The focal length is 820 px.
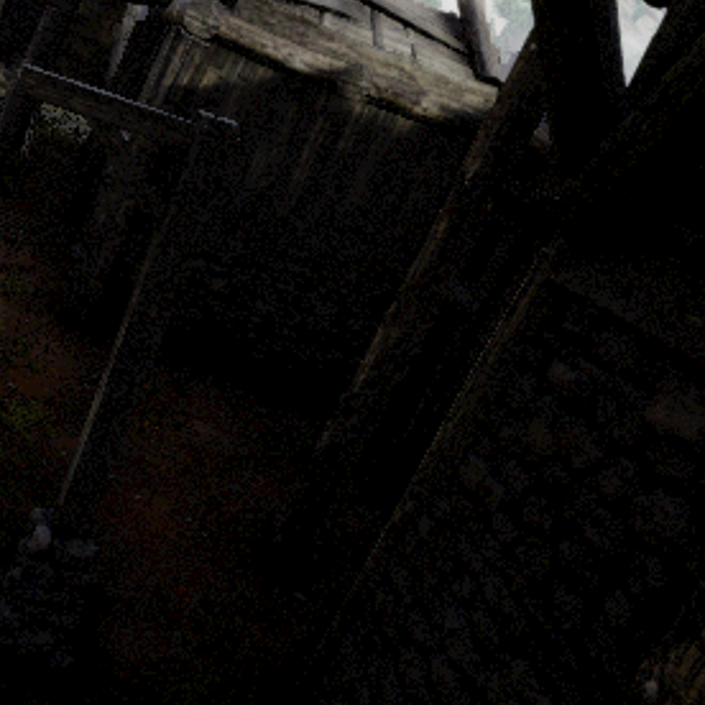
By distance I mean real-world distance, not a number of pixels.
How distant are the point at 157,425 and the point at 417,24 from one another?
7815mm

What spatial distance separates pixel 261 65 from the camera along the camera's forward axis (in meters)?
12.1

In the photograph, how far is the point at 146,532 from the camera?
878 centimetres

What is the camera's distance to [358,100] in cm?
1275

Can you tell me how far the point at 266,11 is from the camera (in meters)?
11.9

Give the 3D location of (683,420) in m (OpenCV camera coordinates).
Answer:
(1.55, 0.31, 4.45)

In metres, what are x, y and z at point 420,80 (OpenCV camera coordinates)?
(0.95, -4.23, 12.92)

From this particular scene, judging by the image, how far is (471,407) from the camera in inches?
240

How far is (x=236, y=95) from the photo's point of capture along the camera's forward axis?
12155 mm

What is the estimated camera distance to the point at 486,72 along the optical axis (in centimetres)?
1331

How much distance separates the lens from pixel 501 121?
756cm

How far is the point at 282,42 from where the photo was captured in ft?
39.4

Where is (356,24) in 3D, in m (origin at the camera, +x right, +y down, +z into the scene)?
(-0.01, -5.17, 12.87)
